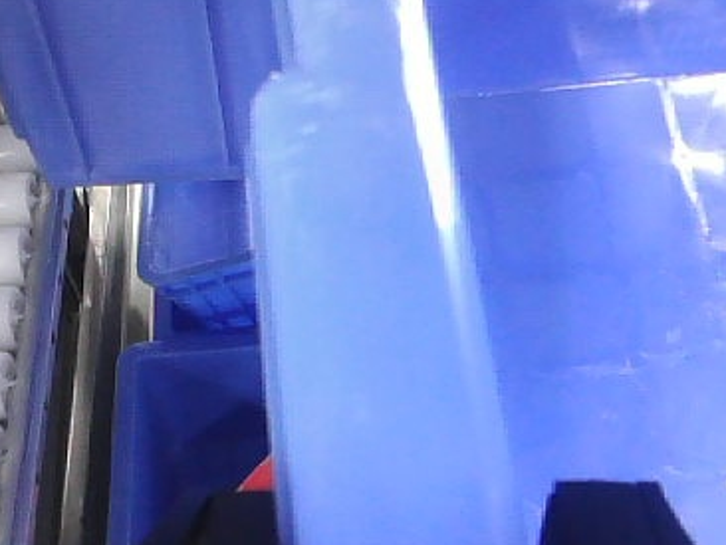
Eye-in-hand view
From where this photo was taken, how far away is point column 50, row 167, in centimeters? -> approx. 48.6 cm
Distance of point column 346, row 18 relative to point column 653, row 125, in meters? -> approx. 0.212 m
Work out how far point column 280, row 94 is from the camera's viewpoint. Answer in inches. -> approx. 4.7 in
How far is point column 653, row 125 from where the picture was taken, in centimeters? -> approx. 31.6 cm
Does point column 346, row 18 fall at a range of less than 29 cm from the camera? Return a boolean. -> true
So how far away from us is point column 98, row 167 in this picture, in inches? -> approx. 19.1 in
